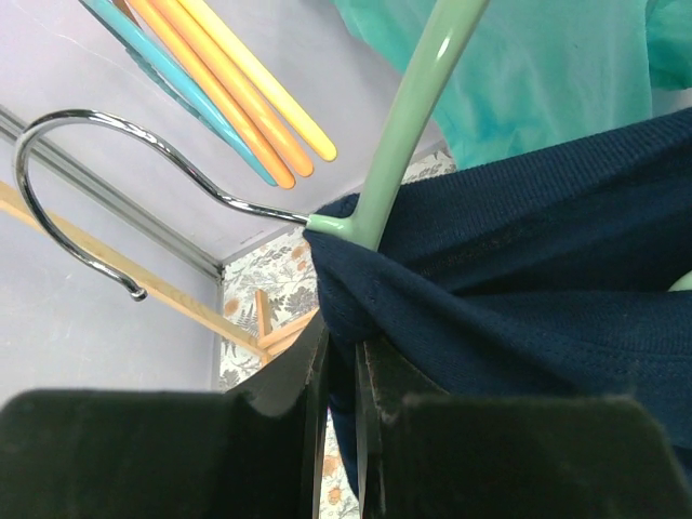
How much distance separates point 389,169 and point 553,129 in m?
0.442

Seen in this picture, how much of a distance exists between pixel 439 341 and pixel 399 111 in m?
0.060

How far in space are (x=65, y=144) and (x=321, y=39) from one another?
18.30 inches

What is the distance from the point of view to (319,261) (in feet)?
0.362

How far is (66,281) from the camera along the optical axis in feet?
2.115

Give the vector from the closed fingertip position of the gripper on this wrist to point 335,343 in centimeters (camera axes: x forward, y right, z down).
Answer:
(-3.2, 0.0, 0.3)

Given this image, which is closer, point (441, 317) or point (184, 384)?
point (441, 317)

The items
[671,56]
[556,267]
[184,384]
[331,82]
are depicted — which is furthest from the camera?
[184,384]

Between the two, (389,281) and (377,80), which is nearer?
(389,281)

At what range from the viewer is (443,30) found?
2.97 inches

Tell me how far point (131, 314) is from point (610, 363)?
762 mm

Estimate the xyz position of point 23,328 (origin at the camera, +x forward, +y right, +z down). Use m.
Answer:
(0.558, -0.437, 0.084)

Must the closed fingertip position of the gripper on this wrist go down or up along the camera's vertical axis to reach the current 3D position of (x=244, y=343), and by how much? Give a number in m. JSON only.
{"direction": "down", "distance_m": 0.106}

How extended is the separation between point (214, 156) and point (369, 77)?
31.0 centimetres

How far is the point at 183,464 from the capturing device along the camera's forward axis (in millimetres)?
32

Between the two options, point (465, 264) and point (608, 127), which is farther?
point (608, 127)

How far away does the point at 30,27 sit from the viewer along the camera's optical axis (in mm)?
572

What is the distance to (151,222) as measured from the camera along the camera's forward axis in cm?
84.6

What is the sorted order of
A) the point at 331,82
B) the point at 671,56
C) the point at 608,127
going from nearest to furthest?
the point at 671,56 → the point at 608,127 → the point at 331,82

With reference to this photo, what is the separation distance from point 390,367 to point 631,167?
3.09 inches

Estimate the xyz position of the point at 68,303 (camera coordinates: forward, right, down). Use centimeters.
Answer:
(63.2, -42.6, 5.8)

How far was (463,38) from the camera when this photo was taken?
76mm

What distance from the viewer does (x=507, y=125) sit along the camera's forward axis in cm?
60.7

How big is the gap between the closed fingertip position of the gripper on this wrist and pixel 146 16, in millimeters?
232

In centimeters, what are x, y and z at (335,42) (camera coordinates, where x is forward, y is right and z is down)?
(65.0, -2.1, -34.6)

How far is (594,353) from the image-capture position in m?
0.114

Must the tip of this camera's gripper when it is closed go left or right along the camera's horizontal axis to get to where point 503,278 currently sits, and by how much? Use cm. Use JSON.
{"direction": "right", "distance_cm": 5.0}
